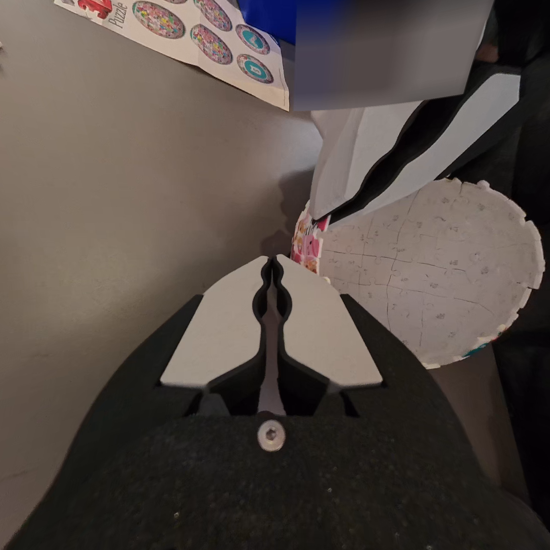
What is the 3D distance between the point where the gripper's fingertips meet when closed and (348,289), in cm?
7.9

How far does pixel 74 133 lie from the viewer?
155 mm

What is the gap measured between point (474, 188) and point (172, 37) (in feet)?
0.97

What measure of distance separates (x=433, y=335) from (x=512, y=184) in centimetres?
32.6

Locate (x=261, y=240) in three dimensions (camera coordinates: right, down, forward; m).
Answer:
(-0.011, -0.030, 0.197)

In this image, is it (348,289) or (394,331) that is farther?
(348,289)

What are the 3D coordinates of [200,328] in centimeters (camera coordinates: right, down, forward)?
(-2.6, 1.8, 8.0)

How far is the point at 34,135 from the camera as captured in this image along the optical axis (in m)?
0.14

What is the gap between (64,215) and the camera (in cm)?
13.7

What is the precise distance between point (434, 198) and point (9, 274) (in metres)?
0.25

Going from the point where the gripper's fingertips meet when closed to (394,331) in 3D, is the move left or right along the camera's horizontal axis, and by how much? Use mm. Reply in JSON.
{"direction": "right", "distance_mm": 83}

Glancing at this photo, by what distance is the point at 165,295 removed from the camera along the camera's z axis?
0.15 metres

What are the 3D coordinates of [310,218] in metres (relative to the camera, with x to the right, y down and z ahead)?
(0.020, -0.031, 0.128)

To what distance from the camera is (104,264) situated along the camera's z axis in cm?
13.8

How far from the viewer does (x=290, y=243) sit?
0.21m

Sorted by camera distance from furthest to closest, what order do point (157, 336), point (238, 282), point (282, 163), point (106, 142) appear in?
point (282, 163), point (106, 142), point (238, 282), point (157, 336)

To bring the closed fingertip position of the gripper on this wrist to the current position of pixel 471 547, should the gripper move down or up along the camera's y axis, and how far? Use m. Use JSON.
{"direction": "down", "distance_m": 0.052}

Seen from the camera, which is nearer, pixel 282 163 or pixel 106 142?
pixel 106 142

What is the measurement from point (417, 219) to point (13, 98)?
272 mm

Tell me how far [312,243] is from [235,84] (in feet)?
0.76

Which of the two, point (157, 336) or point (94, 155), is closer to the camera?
point (157, 336)

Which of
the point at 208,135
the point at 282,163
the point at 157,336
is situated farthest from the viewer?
the point at 282,163

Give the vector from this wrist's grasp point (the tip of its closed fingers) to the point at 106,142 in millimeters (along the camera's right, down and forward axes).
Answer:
(-117, -84, 19)

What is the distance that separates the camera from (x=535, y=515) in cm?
20.2

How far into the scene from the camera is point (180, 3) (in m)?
0.24

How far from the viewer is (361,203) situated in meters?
0.11

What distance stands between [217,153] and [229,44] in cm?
16.4
